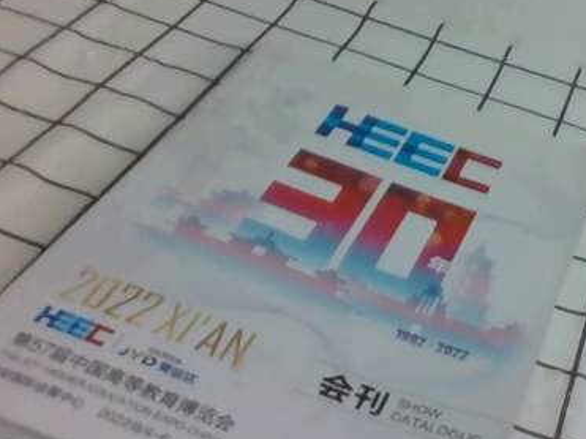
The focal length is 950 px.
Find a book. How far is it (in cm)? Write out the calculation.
Location: (300, 300)
Opposite edges: (75, 224), (529, 381)
Span in pixels = sqrt((529 - 75)^2 + (381 - 224)^2) = 480 px
True span ≈ 21.6 cm
Depth = focal length * true span / span in pixels = 950 * 21.6 / 480 = 42.8 cm
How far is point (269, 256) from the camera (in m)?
0.441
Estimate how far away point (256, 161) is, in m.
0.490
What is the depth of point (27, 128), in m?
0.490
